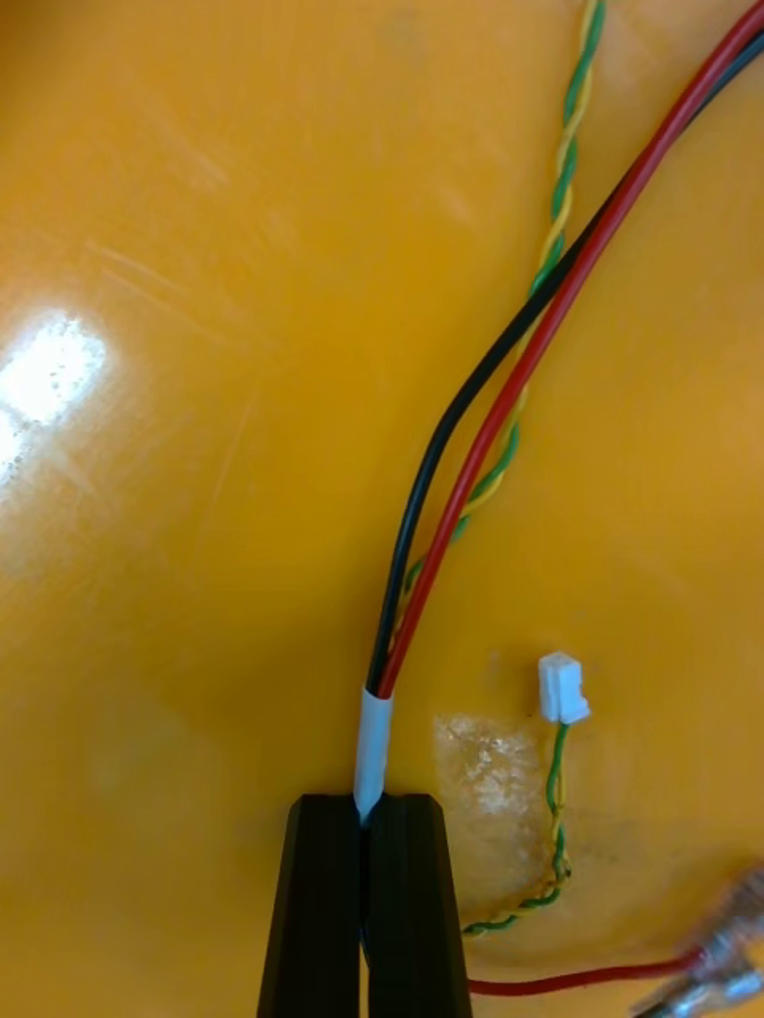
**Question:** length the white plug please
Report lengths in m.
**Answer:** 0.010 m

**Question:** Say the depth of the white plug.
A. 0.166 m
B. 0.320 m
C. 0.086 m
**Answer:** C.

